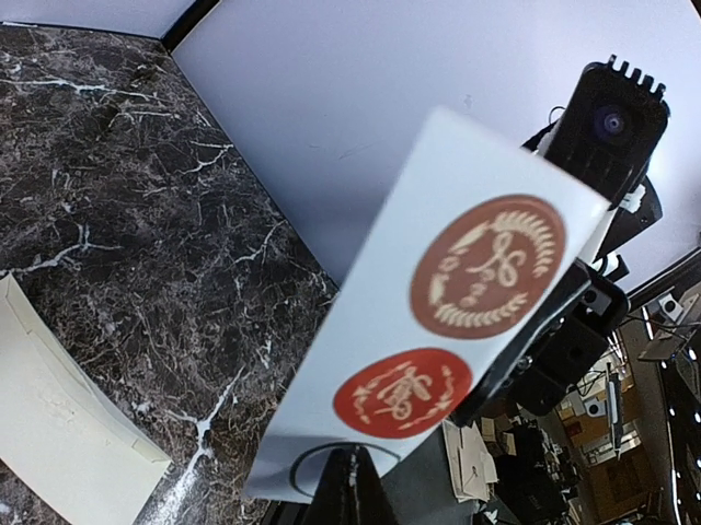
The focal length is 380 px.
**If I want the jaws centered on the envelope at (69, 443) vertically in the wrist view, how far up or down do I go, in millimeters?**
128 down

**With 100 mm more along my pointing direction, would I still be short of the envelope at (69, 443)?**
no

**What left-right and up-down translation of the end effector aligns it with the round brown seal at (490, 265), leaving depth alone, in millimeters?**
22 to the right and 63 up

